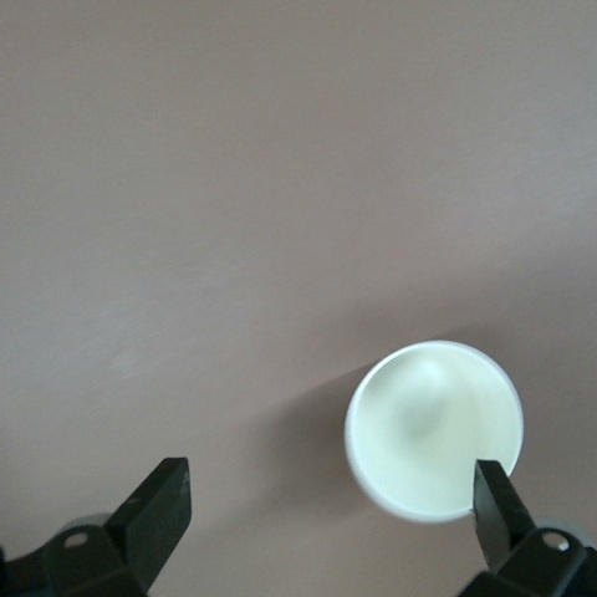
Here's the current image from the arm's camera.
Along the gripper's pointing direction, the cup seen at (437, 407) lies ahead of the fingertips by 4.7in.
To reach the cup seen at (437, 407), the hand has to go right.
